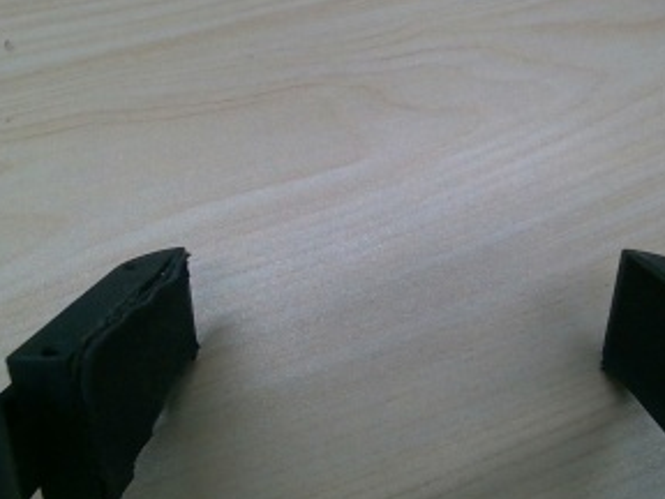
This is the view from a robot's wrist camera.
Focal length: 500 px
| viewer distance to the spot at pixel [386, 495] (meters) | 0.089 |
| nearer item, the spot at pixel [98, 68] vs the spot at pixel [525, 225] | spot at pixel [525, 225] |
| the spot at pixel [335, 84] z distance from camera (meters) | 0.135 |
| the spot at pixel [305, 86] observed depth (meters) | 0.135 |
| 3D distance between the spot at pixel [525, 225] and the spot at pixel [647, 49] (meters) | 0.073 |
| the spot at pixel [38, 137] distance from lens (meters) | 0.131 |
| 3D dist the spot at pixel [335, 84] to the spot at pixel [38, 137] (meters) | 0.078 |
